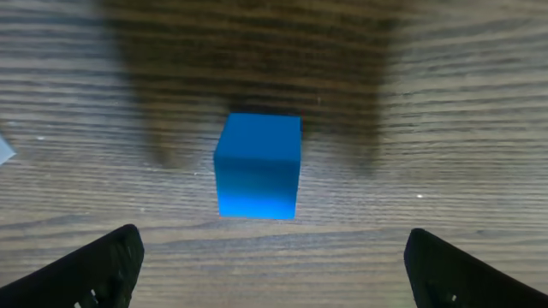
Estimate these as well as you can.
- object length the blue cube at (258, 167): 3.6 cm.
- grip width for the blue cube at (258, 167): 2.5 cm.
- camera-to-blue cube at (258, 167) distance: 8.2 cm.
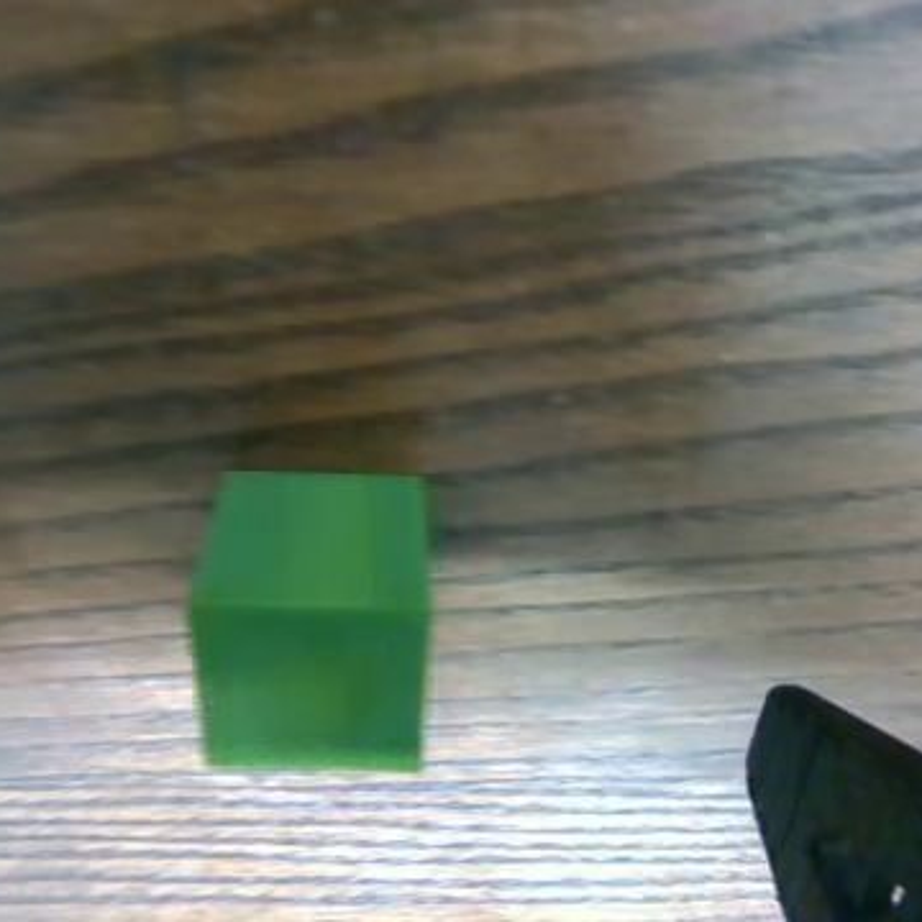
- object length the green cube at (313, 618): 3.6 cm.
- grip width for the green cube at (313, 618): 2.5 cm.
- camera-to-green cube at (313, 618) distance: 8.8 cm.
